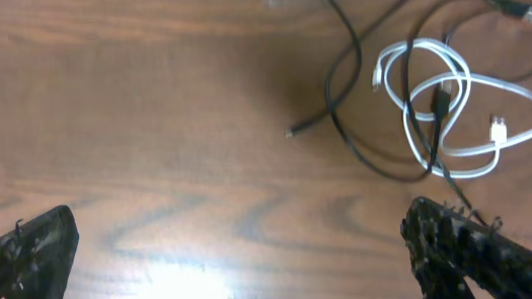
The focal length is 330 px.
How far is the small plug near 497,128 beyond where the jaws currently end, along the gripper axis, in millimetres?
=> 241 millimetres
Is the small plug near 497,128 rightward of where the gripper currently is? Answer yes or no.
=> yes
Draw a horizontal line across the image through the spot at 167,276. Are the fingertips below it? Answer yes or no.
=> no
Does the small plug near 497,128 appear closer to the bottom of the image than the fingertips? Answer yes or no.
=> no
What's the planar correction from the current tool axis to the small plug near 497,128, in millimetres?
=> right: 281 millimetres, down: 86 millimetres
